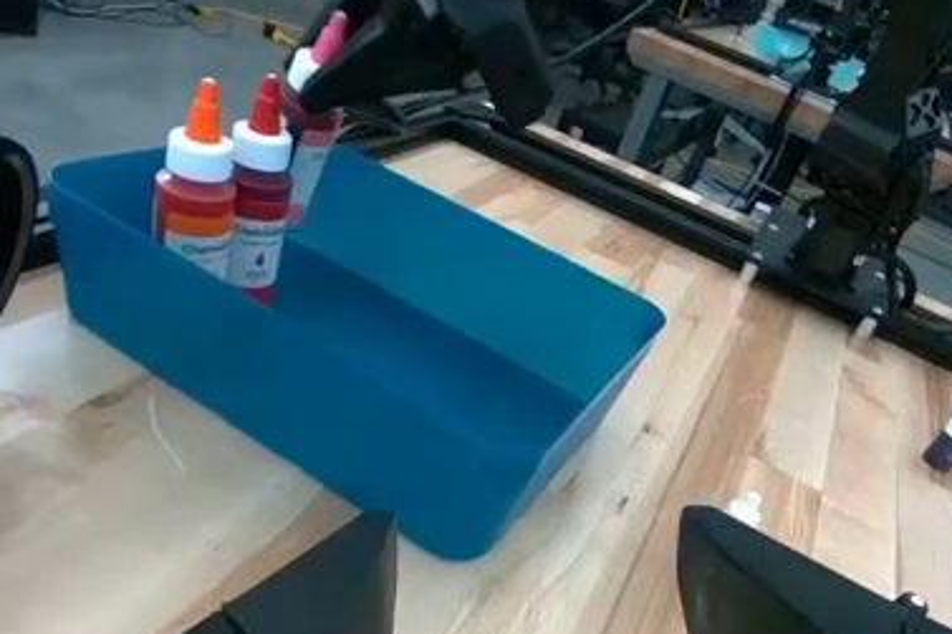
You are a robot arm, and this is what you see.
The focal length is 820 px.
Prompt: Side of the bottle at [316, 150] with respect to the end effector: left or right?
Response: left

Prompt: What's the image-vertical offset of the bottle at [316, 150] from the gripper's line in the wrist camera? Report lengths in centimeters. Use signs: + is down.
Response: -3.6

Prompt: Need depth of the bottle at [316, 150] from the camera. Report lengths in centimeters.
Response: 40.8

